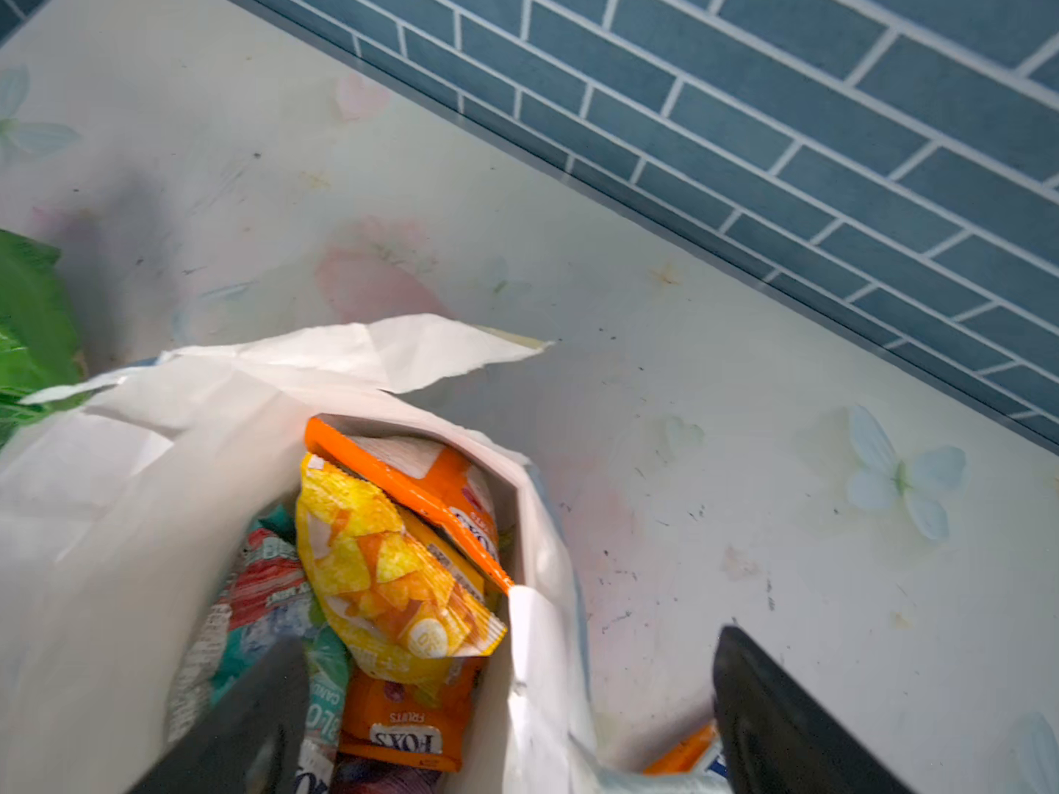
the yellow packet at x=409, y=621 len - 4 inches
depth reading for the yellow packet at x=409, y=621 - 9 inches
